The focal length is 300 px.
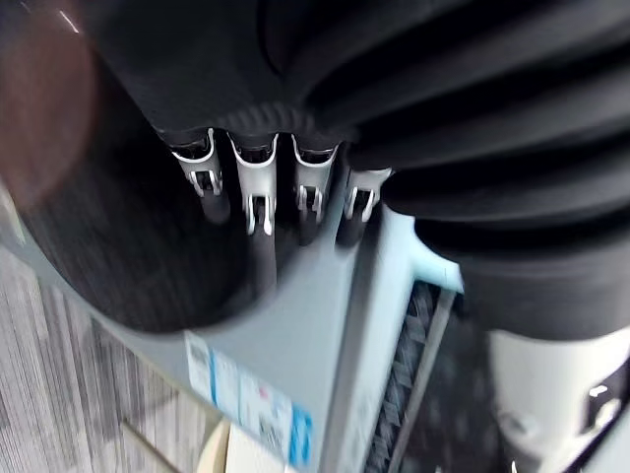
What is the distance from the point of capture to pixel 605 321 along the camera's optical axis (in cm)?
7.7

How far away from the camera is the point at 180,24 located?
0.07 m

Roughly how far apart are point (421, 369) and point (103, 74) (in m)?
0.20

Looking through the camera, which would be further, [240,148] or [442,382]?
[442,382]

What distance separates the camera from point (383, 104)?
0.06m

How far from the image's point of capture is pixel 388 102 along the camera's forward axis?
6.1 centimetres

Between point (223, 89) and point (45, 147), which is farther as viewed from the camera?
point (45, 147)

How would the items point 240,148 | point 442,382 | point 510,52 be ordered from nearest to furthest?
1. point 510,52
2. point 240,148
3. point 442,382

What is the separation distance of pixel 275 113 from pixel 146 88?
3.5 centimetres

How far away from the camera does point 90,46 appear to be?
12.8 centimetres

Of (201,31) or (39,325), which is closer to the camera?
(201,31)

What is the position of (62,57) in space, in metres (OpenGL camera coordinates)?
(-0.118, 0.085, -0.134)

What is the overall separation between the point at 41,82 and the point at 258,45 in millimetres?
144

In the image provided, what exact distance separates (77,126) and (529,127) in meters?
0.19

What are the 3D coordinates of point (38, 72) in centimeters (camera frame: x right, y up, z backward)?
(-13.4, 8.2, -13.9)

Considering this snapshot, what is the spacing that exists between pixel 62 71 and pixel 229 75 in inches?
4.84

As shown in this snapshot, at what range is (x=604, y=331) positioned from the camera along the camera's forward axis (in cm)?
8.1

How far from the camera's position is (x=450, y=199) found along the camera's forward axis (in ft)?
0.22

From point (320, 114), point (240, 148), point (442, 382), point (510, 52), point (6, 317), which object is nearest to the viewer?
point (510, 52)

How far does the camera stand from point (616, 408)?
0.11 m

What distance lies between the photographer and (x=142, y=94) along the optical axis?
81mm

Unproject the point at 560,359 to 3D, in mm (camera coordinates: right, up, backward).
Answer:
(75, -36, -94)
